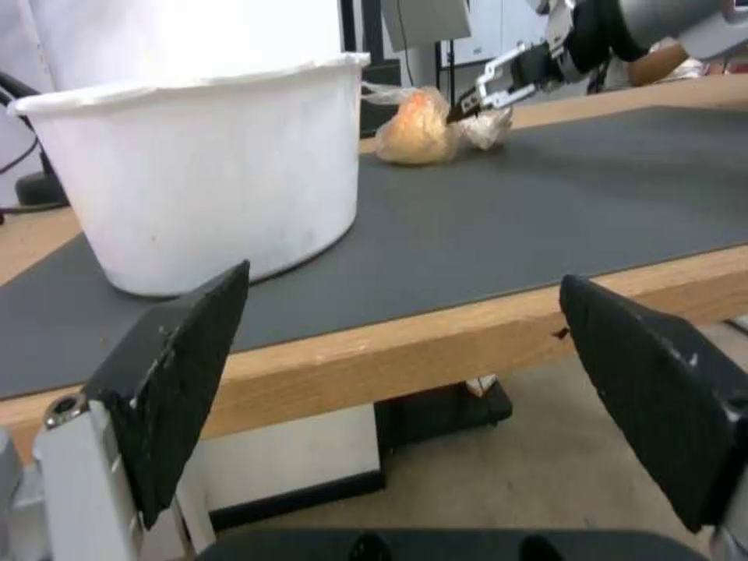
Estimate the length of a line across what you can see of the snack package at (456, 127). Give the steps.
Physical span ≈ 14.9 cm
Opposite edges: (385, 123), (507, 131)
Span in the image = √((507 - 385)² + (131 - 123)²) = 122 px
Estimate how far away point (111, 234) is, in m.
0.22
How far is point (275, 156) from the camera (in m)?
0.21
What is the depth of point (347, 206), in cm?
26.9
